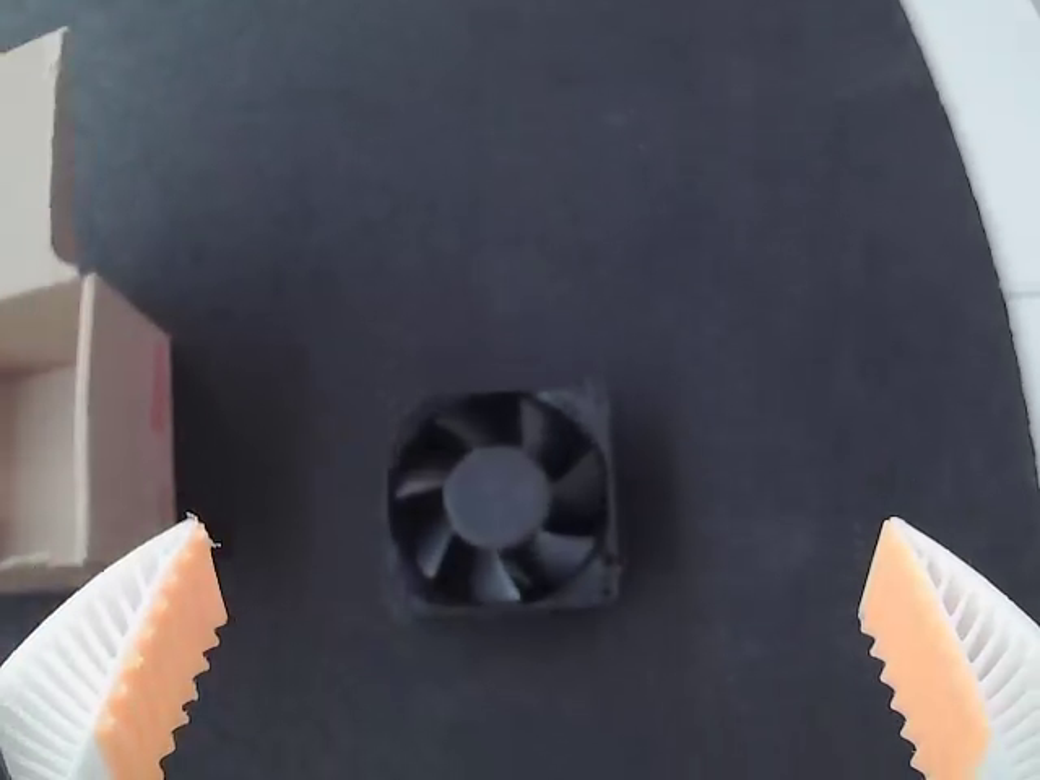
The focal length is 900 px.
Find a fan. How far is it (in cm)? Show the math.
Position in the image: (501, 496)
Opposite edges: (388, 502), (609, 497)
Span in pixels = sqrt((609 - 388)**2 + (502 - 497)**2) = 221 px
Physical span ~ 9.0 cm
Depth = focal length * physical span / span in pixels = 900 * 9.0 / 221 = 36.7 cm
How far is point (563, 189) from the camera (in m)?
0.44
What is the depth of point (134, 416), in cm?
36.4
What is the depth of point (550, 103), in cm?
45.3
